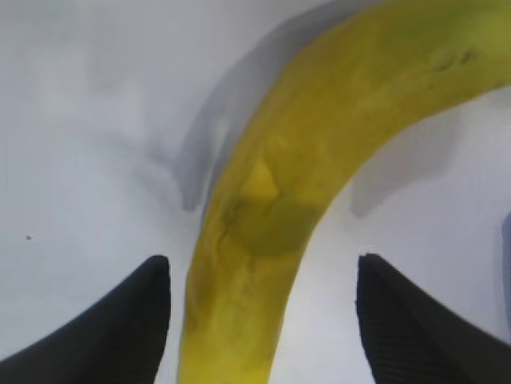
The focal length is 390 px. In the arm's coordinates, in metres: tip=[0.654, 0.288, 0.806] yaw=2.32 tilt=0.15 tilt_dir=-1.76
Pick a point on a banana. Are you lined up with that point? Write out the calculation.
Banana: pixel (271, 208)
Where the gripper would land: (263, 282)
Gap right in the image ≈ 0.002 m
Gap up in the image ≈ 0.026 m
Image right, in the arm's axes = (cos(yaw), sin(yaw)) = (cos(2.32), sin(2.32)) = (-0.681, 0.732)
Image up, in the arm's axes = (-sin(yaw), cos(yaw)) = (-0.732, -0.681)
Move = gap right * image right + gap up * image up = 0.002 * (-0.681, 0.732) + 0.026 * (-0.732, -0.681) = (-0.020, -0.016) m
Goal = tip + move = (0.654, 0.288) + (-0.020, -0.016) = (0.634, 0.272) m
Distance to move = sqrt((-0.020)^2 + (-0.016)^2) = 0.026 m
Lined up (within 0.02 m)? 0.026 >= 0.02, so no
